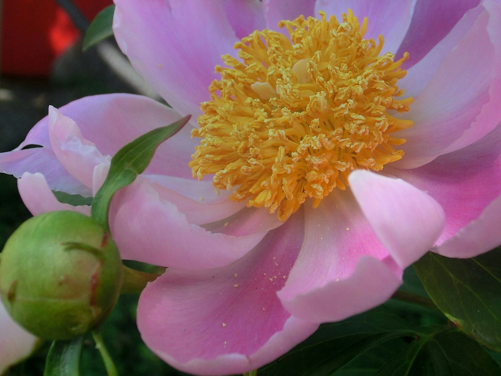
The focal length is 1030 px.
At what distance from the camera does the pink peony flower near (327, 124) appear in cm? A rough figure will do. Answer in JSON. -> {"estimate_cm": 24}
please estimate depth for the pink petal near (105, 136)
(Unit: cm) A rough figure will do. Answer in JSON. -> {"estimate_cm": 25}
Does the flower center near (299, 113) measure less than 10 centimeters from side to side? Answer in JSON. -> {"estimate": true}
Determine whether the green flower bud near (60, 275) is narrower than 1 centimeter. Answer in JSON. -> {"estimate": false}
